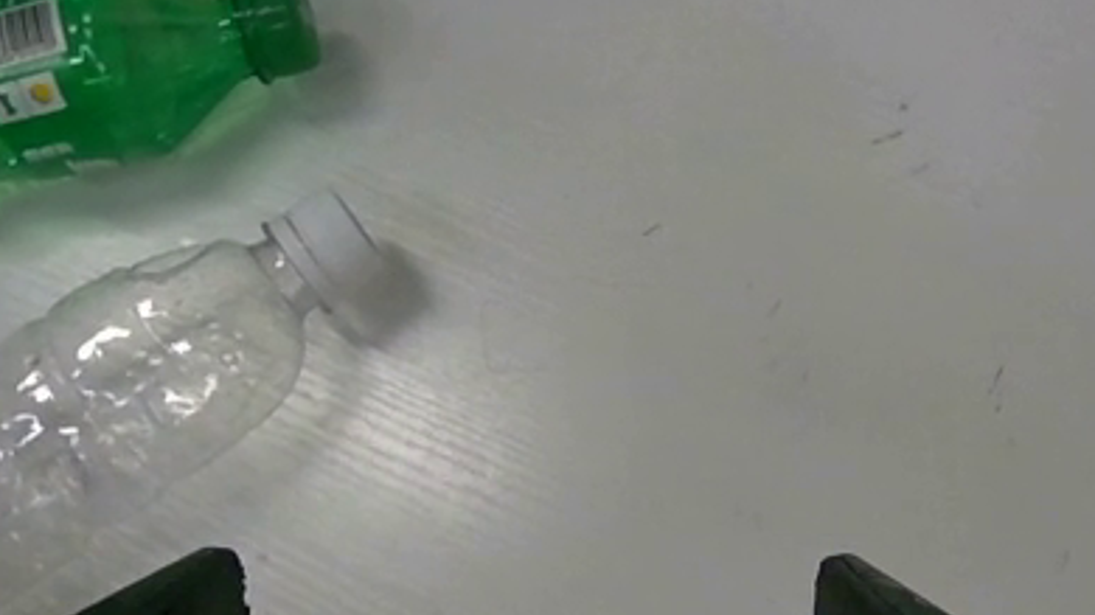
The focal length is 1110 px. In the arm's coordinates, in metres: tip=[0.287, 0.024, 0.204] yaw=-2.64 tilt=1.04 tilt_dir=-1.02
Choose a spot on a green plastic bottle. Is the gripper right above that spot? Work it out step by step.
Green plastic bottle: at (46, 77)
Going straight down, the gripper lands at: (605, 603)
Offset right in the picture ≈ -0.159 m
Offset up in the picture ≈ 0.150 m
Picture right, in the arm's axes = (cos(yaw), sin(yaw)) = (cos(-2.64), sin(-2.64)) = (-0.877, -0.481)
Picture up, in the arm's axes = (-sin(yaw), cos(yaw)) = (0.481, -0.877)
Move = offset right × picture right + offset up × picture up = -0.159 × (-0.877, -0.481) + 0.150 × (0.481, -0.877) = (0.212, -0.055) m
Goal = tip + move = (0.287, 0.024) + (0.212, -0.055) = (0.499, -0.031) m
Length of the move = √(0.212² + (-0.055)²) = 0.219 m
Lined up (within 0.02 m)? 0.219 ≥ 0.02, so no
